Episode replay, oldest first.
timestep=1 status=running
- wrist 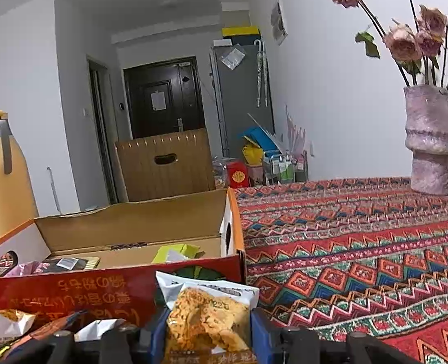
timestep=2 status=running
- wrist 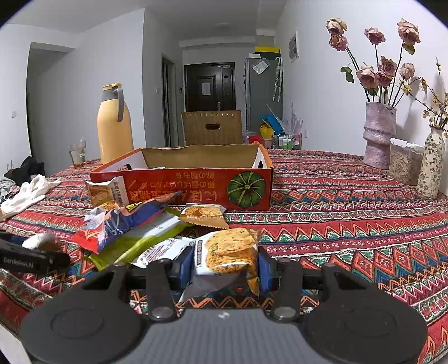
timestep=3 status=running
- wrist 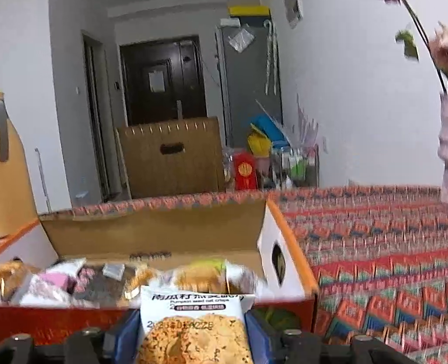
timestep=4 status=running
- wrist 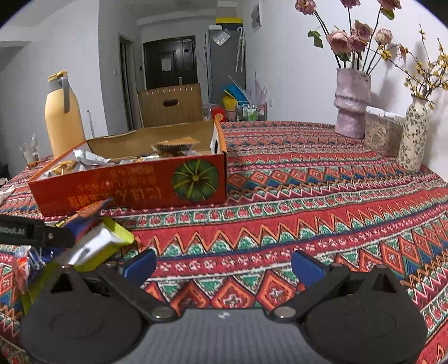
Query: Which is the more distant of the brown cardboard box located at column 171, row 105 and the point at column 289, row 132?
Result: the brown cardboard box located at column 171, row 105
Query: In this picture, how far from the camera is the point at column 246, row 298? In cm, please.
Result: 15.4 cm
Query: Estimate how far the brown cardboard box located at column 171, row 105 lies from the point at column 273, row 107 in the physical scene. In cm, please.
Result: 103.5 cm
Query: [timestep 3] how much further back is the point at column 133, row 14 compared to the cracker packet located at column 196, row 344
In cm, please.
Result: 415.9 cm
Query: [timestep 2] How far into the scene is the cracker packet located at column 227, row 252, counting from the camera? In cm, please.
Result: 12.6 cm
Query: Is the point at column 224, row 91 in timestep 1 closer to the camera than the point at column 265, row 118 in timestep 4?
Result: no
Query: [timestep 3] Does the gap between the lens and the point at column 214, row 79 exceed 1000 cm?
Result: no
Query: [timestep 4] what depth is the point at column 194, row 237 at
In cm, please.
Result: 22.0 cm
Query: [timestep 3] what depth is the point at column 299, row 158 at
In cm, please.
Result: 196.8 cm
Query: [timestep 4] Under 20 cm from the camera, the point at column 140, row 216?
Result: no
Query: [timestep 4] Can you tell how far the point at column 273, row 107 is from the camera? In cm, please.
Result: 175.8 cm
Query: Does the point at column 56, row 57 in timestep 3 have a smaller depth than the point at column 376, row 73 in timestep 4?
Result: no
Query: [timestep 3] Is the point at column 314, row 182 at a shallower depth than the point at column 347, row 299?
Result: no
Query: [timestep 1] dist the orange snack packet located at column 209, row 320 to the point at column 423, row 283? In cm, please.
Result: 24.6 cm
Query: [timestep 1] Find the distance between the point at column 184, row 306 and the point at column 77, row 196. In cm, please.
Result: 294.1 cm
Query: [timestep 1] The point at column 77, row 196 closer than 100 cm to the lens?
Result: no
